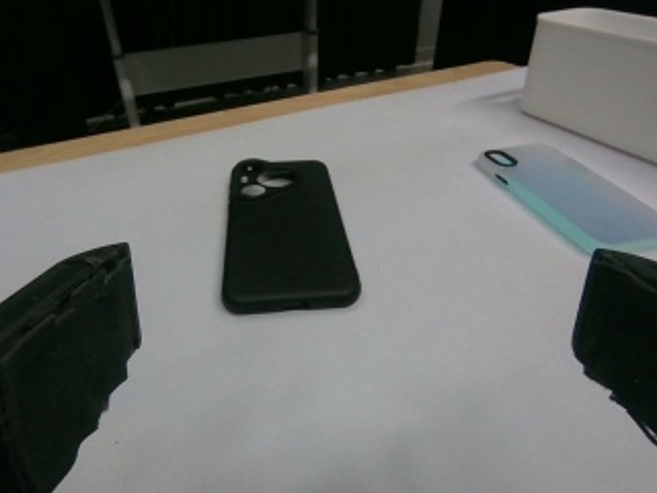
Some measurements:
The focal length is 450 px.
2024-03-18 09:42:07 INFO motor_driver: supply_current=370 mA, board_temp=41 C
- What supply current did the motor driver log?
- The logged supply current was 370 mA.
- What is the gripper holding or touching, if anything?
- Nothing that can be seen.
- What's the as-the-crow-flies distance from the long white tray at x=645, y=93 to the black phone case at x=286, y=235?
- 33 cm
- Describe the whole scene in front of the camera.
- A white-covered table with a wooden edge holds a black phone case near the middle and a translucent bluish case with a teal edge to the right. A white container stands in the upper right corner, and the background beyond the table is dark. Two dark gripper fingers show at the left and right sides of the view.
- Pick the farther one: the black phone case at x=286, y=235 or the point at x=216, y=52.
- the point at x=216, y=52
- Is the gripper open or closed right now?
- The gripper is open, with its two fingers wide apart.
